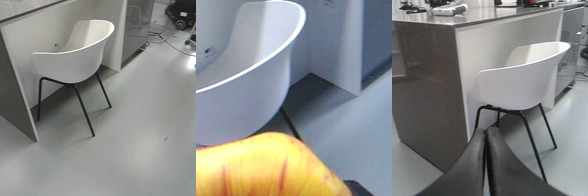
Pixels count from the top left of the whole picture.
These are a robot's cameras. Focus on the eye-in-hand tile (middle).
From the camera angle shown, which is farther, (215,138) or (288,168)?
(215,138)

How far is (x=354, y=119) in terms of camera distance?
1.823 meters

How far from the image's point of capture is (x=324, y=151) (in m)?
1.696

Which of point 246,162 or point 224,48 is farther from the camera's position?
point 224,48

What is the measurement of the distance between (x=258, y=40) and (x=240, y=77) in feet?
1.650

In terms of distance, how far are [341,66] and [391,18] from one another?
0.313 m

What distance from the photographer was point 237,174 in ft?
0.297

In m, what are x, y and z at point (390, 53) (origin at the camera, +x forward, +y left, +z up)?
(2.040, -0.489, 0.228)

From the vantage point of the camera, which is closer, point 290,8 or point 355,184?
point 355,184

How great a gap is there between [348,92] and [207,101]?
117.0 centimetres

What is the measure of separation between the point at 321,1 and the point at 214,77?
2.091 ft

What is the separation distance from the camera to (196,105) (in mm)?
918

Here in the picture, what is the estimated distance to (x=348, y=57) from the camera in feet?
6.106

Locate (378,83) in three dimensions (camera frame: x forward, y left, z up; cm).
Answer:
(199.5, -42.1, 7.0)

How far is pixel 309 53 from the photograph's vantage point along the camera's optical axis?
2050mm

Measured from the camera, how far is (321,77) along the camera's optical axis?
2.097 m

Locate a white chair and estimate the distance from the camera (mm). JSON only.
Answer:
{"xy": [229, 85], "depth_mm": 890}

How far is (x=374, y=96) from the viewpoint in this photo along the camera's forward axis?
1930 millimetres
